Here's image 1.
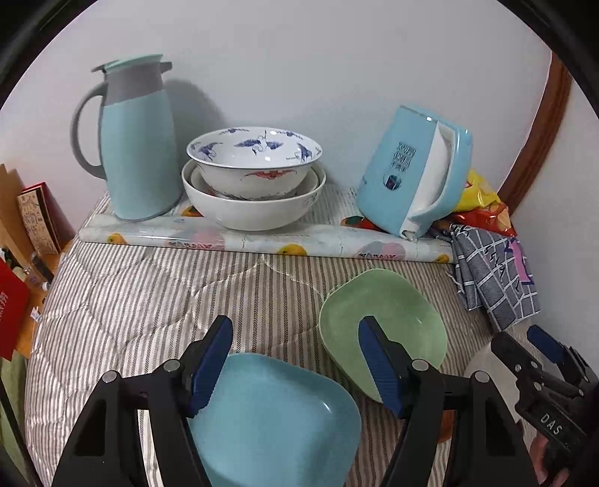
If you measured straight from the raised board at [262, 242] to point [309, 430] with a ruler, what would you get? 8.4 in
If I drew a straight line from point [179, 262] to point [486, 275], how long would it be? 17.0 in
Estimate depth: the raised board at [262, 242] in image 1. 11.0 in
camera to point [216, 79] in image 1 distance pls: 10.4 in
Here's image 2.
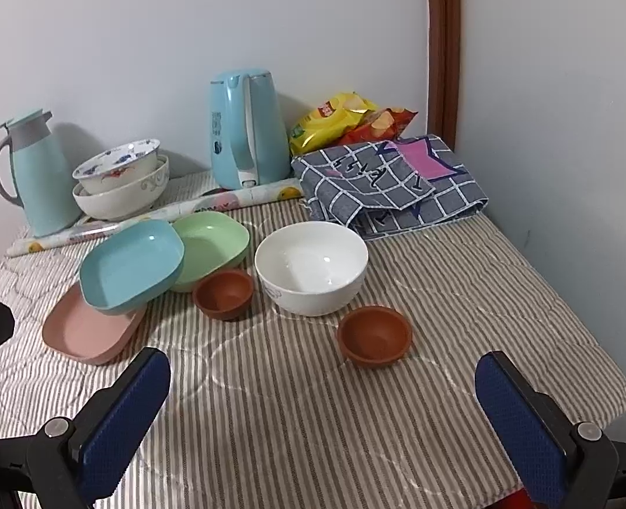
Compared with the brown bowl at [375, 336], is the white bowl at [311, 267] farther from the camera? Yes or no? Yes
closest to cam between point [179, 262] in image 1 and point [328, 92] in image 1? Point [179, 262] in image 1
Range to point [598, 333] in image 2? 16.5 in
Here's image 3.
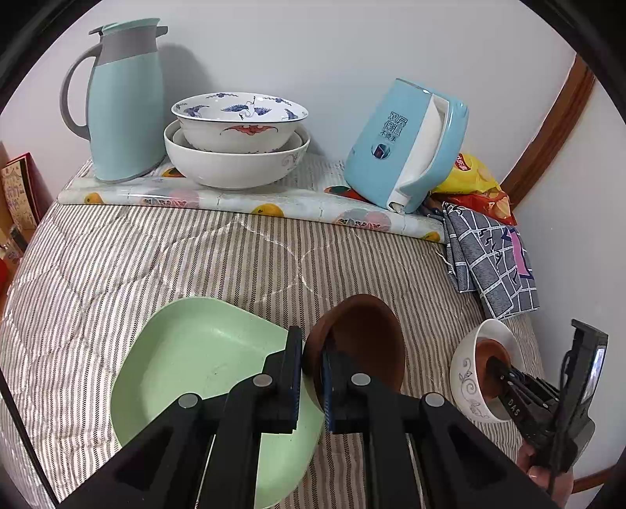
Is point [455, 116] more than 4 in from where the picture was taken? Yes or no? Yes
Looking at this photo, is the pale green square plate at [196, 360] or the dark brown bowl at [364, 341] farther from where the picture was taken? The pale green square plate
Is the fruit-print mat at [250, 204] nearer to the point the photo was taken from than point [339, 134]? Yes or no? Yes
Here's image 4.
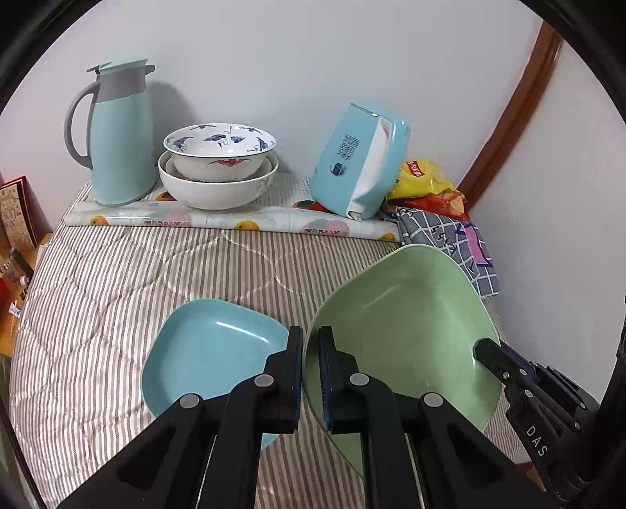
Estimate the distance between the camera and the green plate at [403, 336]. 5.9 in
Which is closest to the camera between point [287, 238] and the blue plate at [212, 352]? The blue plate at [212, 352]
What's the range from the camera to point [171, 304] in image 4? 9.8 in
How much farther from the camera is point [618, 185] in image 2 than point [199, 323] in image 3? 6.9 in
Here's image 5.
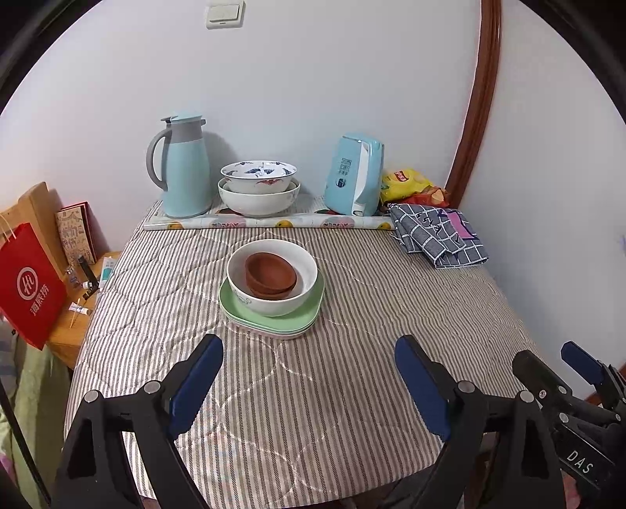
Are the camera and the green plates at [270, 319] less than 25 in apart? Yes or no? Yes
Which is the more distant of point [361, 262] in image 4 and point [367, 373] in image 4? Point [361, 262] in image 4
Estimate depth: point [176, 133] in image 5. 15.5 in
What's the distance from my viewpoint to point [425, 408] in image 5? 3.0 in
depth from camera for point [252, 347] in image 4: 9.2 in
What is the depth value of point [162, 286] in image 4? 10.2 in
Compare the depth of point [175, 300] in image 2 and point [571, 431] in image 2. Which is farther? Point [175, 300] in image 2
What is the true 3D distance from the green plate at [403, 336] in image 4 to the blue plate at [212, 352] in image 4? 7.2 in
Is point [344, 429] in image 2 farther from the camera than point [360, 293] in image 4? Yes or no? Yes
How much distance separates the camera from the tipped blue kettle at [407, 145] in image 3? 10.6 in
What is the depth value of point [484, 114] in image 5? 20.1 in
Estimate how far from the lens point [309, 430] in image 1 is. 6.3 in
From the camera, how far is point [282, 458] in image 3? 5.3 in
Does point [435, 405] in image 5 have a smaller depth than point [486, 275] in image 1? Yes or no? Yes
